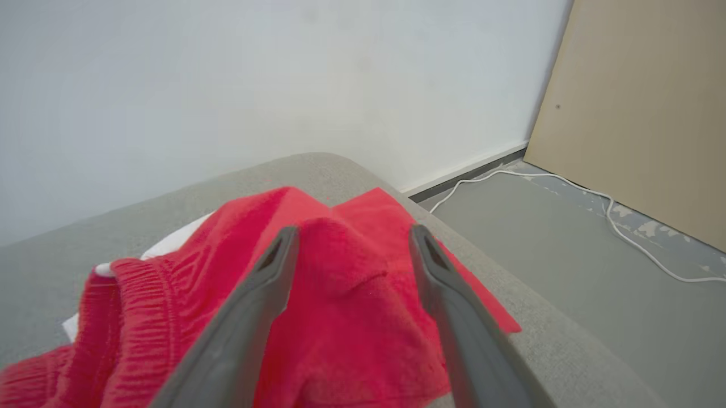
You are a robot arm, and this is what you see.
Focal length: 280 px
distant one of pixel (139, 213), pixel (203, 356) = pixel (139, 213)
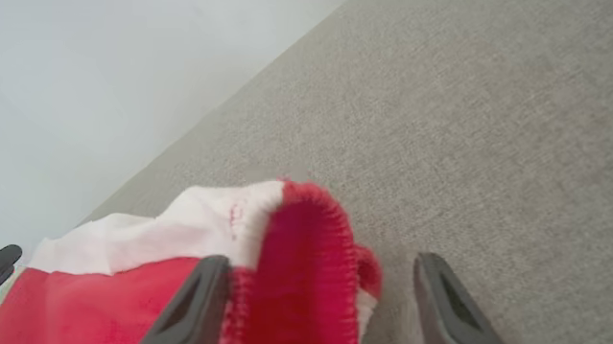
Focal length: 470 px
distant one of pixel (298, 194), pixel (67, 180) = pixel (67, 180)
